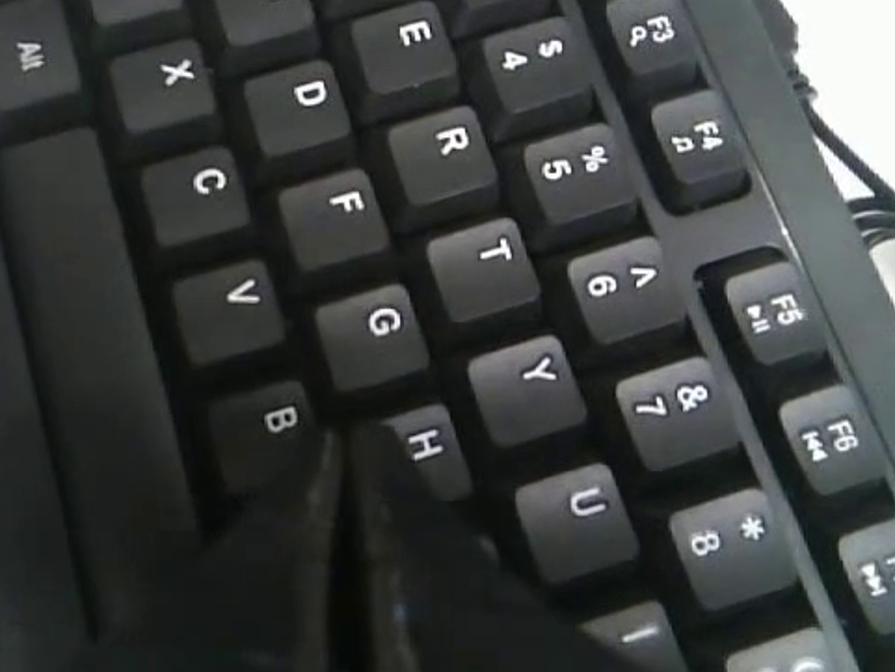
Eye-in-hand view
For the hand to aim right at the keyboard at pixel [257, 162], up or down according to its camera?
up
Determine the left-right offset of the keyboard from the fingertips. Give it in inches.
0.5 to the left
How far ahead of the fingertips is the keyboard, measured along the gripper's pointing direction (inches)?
1.5
